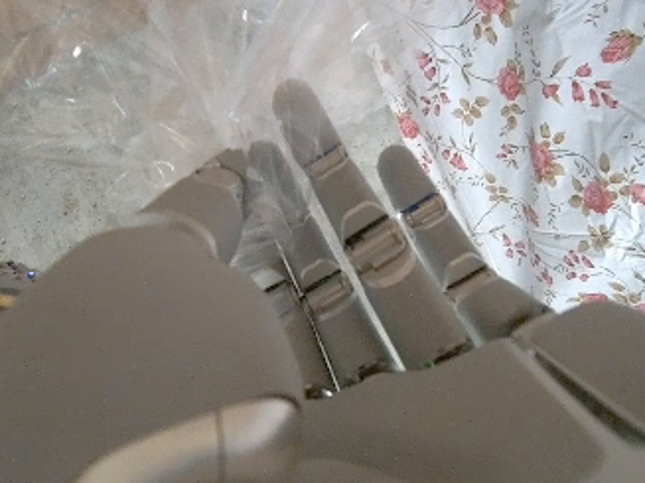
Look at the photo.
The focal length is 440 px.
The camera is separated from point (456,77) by 79.3 cm.
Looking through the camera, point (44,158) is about 74.3 cm away.
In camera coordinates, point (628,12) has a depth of 53.6 cm.
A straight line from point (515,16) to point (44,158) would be 77.8 cm long.
